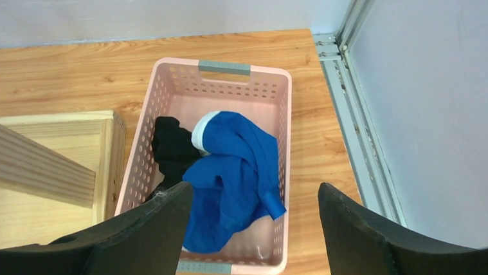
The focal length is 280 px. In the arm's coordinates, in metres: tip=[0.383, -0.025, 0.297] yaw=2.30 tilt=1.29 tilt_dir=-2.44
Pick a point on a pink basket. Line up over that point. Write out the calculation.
Pink basket: pixel (184, 96)
Going straight down, the gripper lands at: (246, 244)
Error right in the picture ~ -0.117 m
Error up in the picture ~ 0.247 m
Picture right, in the arm's axes = (cos(yaw), sin(yaw)) = (cos(2.30), sin(2.30)) = (-0.666, 0.746)
Picture up, in the arm's axes = (-sin(yaw), cos(yaw)) = (-0.746, -0.666)
Move = error right * picture right + error up * picture up = -0.117 * (-0.666, 0.746) + 0.247 * (-0.746, -0.666) = (-0.106, -0.252) m
Target = tip + move = (0.383, -0.025) + (-0.106, -0.252) = (0.277, -0.277) m
Distance to move = sqrt((-0.106)**2 + (-0.252)**2) = 0.273 m
Already lined up (within 0.02 m)? 0.273 >= 0.02, so no
